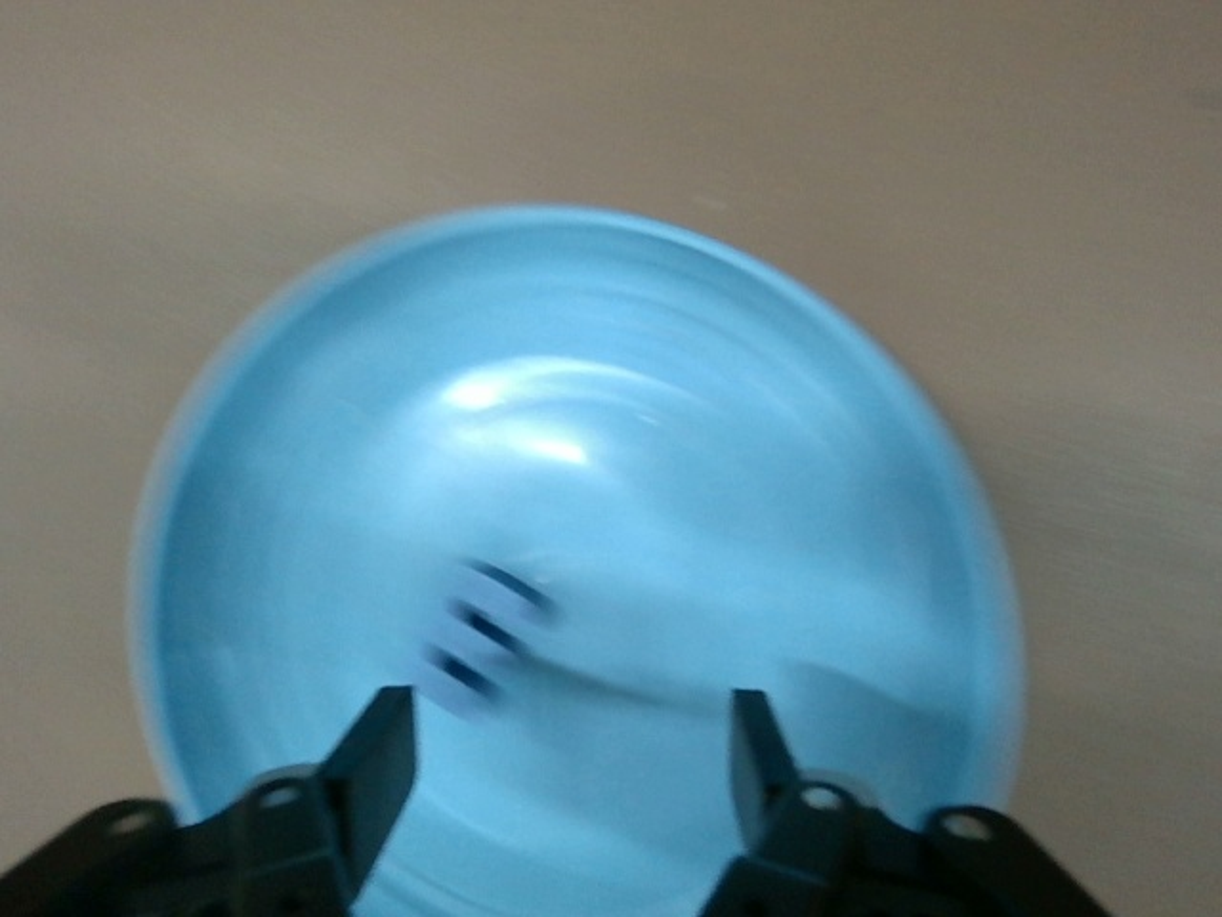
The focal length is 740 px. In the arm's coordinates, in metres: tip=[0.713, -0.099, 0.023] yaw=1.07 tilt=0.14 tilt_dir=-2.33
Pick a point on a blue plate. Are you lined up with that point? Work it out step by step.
Blue plate: pixel (592, 402)
Going straight down, the gripper lands at: (588, 708)
Error right in the picture ≈ 0.003 m
Error up in the picture ≈ 0.077 m
Picture right, in the arm's axes = (cos(yaw), sin(yaw)) = (cos(1.07), sin(1.07)) = (0.480, 0.877)
Picture up, in the arm's axes = (-sin(yaw), cos(yaw)) = (-0.877, 0.480)
Move = error right × picture right + error up × picture up = 0.003 × (0.480, 0.877) + 0.077 × (-0.877, 0.480) = (-0.066, 0.040) m
Target = tip + move = (0.713, -0.099) + (-0.066, 0.040) = (0.647, -0.059) m
Length of the move = √((-0.066)² + 0.040²) = 0.077 m
Lined up (within 0.02 m)? 0.077 ≥ 0.02, so no
